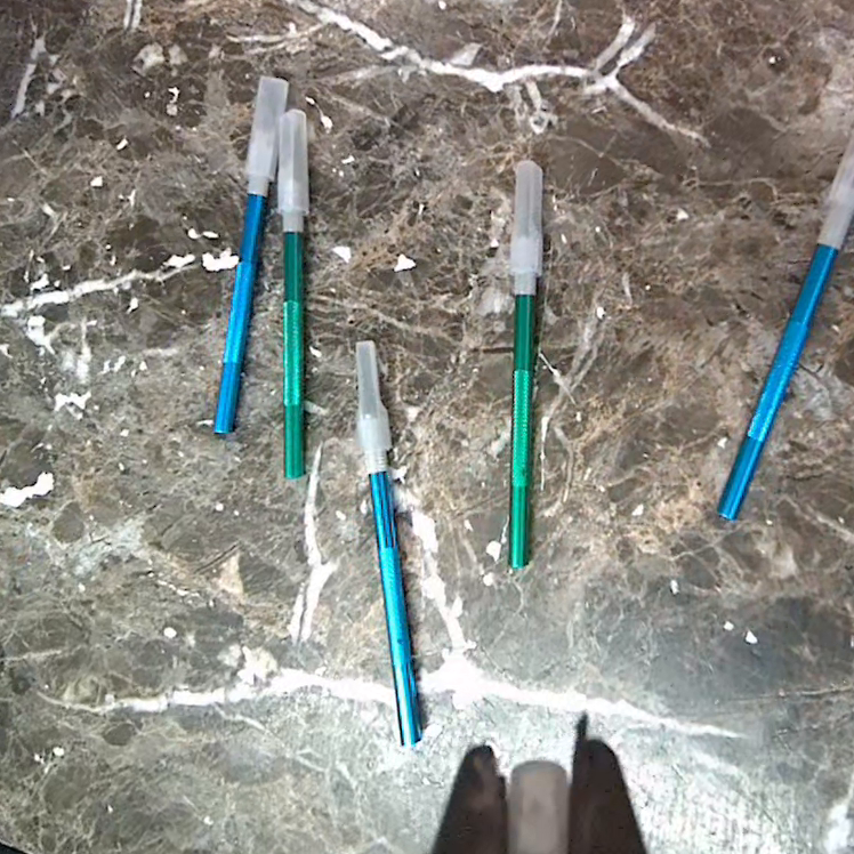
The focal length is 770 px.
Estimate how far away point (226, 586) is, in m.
0.318
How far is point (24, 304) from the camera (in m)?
0.361
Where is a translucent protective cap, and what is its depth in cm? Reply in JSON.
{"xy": [266, 86], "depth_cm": 32.8}
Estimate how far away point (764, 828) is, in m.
0.255
